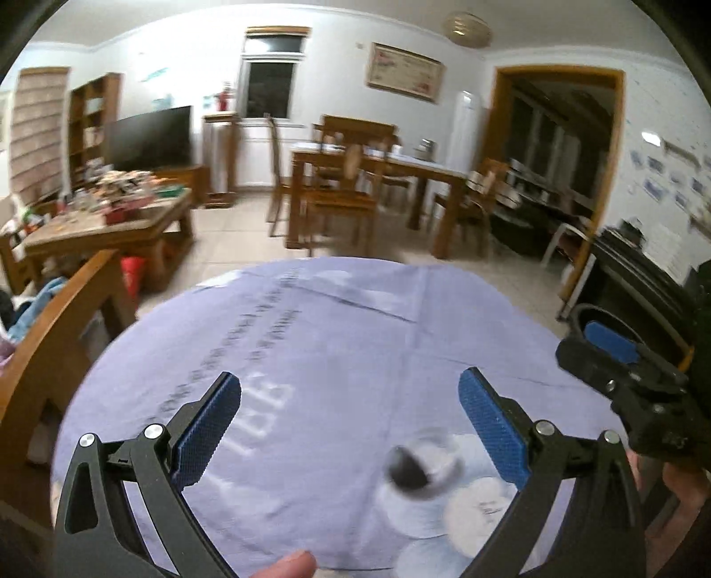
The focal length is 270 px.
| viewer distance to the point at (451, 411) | 8.1in |
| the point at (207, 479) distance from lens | 5.0in |
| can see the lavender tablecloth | YES |
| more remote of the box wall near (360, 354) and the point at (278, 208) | no box wall visible |
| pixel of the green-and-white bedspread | no green-and-white bedspread visible |
